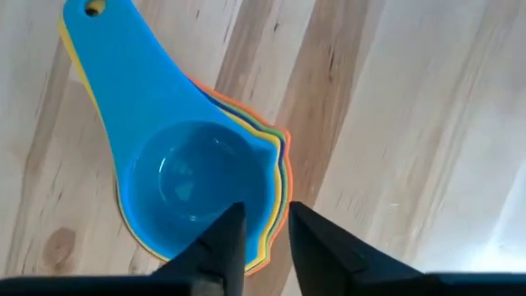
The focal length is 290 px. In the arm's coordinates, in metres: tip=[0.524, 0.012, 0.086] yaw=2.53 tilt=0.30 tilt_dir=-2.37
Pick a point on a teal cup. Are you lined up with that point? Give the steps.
Teal cup: pixel (184, 181)
Going straight down, the gripper lands at: (263, 202)
Error right in the image ≈ -0.036 m
Error up in the image ≈ 0.009 m
Image right, in the arm's axes = (cos(yaw), sin(yaw)) = (cos(2.53), sin(2.53)) = (-0.819, 0.574)
Image up, in the arm's axes = (-sin(yaw), cos(yaw)) = (-0.574, -0.819)
Move = error right × image right + error up × image up = -0.036 × (-0.819, 0.574) + 0.009 × (-0.574, -0.819) = (0.024, -0.028) m
Goal = tip + move = (0.524, 0.012) + (0.024, -0.028) = (0.548, -0.016) m
Length of the move = √(0.024² + (-0.028)²) = 0.037 m
Lined up (within 0.02 m)? 0.037 ≥ 0.02, so no
